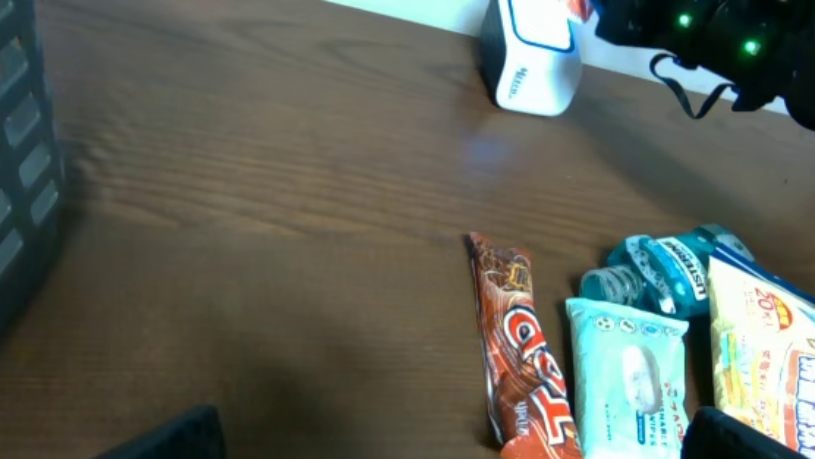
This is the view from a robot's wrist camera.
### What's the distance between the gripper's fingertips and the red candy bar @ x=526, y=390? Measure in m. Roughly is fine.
0.18 m away.

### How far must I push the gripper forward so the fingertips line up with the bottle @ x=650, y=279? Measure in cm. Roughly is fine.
Close to 23 cm.

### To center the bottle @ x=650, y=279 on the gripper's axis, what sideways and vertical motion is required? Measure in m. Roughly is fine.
The sideways and vertical offset from the gripper's axis to the bottle @ x=650, y=279 is 0.14 m right and 0.09 m down.

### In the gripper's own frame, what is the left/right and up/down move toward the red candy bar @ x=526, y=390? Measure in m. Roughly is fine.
It's 0.04 m right and 0.11 m down in the gripper's frame.

